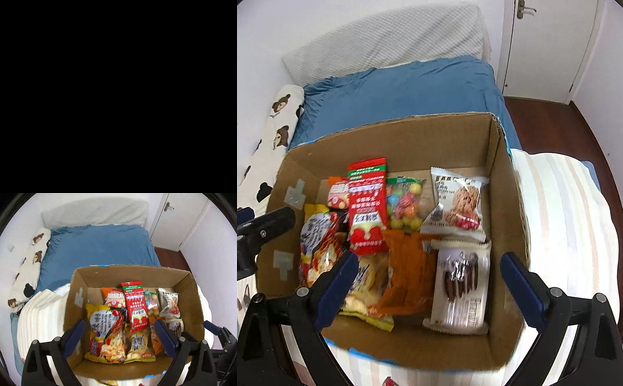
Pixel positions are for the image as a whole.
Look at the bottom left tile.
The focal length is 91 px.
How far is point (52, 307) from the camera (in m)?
0.224
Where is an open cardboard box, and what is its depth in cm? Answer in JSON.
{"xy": [148, 273], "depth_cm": 21.9}
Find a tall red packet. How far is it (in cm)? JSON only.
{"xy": [135, 305], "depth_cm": 22.5}
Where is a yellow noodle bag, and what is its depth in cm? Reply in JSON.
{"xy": [102, 326], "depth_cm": 20.1}
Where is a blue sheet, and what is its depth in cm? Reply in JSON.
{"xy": [100, 246], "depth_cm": 79.3}
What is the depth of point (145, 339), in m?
0.199
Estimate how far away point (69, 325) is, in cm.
16.2
